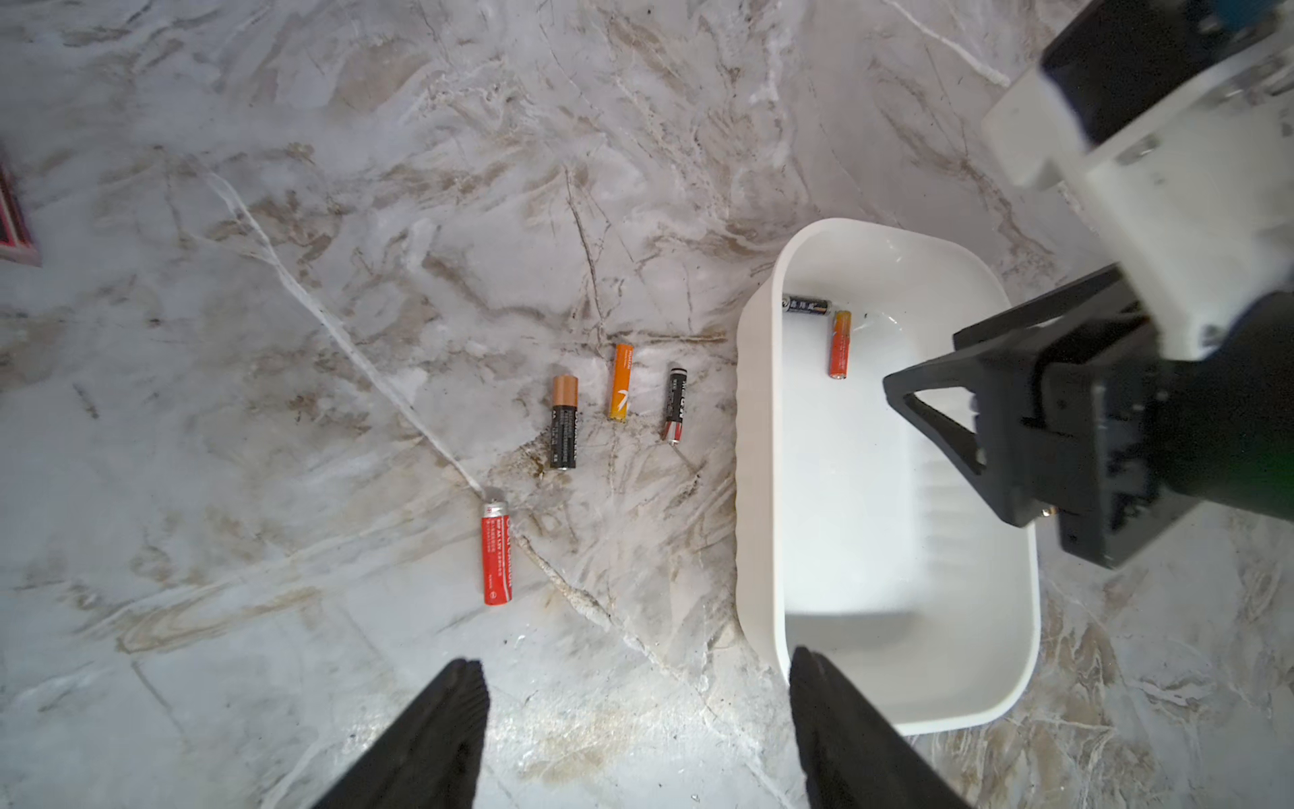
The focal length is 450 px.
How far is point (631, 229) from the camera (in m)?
0.282
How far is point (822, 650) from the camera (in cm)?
27.8
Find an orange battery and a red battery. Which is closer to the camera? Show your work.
Orange battery: pixel (617, 414), depth ≈ 25.8 cm
Red battery: pixel (496, 541), depth ≈ 22.9 cm
Depths: 22.9 < 25.8
Answer: red battery
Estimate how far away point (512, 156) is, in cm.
26.8
